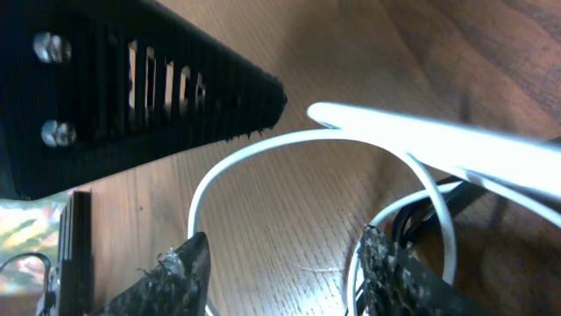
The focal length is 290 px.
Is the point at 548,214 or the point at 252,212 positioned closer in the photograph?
the point at 548,214

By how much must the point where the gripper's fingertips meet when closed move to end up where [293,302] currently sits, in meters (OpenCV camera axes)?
(0.008, 0.036, 0.043)

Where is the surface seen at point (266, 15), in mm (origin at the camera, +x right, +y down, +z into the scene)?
(-9, -102, 205)

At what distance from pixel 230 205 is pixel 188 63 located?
12.2 cm

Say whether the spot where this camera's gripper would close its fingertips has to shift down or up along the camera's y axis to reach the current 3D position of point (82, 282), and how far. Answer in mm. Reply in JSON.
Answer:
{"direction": "down", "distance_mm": 110}

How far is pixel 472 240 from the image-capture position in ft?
0.31

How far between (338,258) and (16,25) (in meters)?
0.13

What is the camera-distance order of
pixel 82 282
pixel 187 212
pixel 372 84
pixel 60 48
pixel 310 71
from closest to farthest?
pixel 60 48 < pixel 372 84 < pixel 310 71 < pixel 187 212 < pixel 82 282

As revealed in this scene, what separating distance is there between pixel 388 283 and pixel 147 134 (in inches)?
2.94

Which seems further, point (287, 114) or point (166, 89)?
point (287, 114)

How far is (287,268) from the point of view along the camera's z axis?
14.4 cm

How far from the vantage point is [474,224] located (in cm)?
9.6

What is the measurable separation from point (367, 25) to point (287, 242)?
0.389ft

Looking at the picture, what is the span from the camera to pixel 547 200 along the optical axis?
0.279 ft

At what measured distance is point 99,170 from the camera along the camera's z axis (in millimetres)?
79

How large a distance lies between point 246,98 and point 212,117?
0.47 inches

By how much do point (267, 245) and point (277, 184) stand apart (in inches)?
1.32

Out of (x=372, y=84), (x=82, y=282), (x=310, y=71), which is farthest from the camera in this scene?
(x=82, y=282)

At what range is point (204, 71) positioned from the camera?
0.08 metres

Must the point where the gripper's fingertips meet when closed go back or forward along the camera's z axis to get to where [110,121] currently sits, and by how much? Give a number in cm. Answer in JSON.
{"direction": "back", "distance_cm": 1.9}

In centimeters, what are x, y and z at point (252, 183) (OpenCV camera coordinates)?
(-1.6, 1.7, 17.6)

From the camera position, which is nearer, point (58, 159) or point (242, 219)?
point (58, 159)

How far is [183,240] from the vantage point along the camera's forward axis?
0.21 metres

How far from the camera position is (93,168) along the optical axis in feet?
0.26

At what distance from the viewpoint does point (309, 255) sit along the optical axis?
0.14 metres

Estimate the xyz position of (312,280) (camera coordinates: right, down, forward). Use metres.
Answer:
(0.016, 0.058, 0.133)

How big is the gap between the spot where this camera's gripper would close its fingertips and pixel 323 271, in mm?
45
